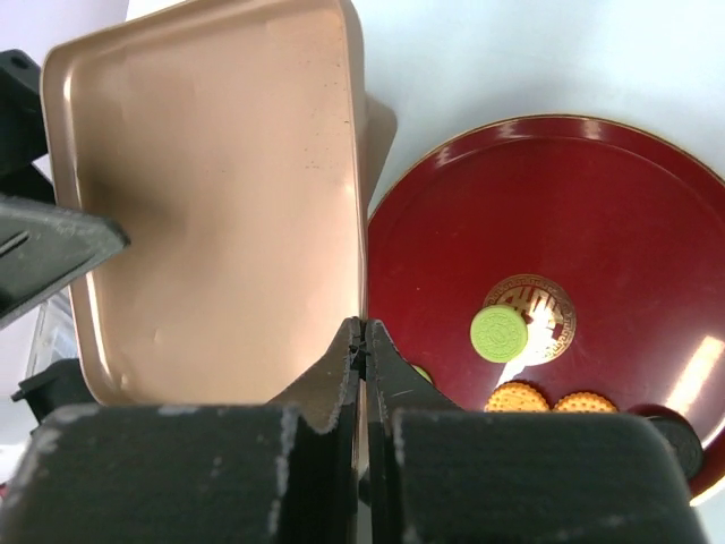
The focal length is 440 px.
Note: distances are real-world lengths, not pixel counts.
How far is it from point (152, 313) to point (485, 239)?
0.248 metres

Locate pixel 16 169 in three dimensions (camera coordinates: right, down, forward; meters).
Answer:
(-0.182, -0.055, 0.227)

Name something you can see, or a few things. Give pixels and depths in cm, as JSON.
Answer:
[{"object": "lid", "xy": [215, 204], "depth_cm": 19.3}, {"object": "plate", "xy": [589, 193], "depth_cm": 31.9}]

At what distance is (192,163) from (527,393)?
0.279 m

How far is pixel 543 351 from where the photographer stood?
33.8 cm

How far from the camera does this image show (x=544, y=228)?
1.101 feet

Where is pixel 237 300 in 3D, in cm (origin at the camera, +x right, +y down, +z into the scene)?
(-5.9, 1.2, 20.0)

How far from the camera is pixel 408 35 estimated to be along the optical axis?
1.277 feet

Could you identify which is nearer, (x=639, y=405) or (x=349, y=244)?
(x=349, y=244)

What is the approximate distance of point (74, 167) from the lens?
0.735ft

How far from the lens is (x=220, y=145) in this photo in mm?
186

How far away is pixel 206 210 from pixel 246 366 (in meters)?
0.074

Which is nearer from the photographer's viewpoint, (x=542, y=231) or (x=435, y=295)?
(x=542, y=231)

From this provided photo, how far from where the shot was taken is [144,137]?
202mm

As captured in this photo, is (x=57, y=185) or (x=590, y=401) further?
(x=590, y=401)

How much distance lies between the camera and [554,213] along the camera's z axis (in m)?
0.332

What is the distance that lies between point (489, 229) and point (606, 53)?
14.8cm

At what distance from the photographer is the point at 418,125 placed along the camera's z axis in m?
0.386
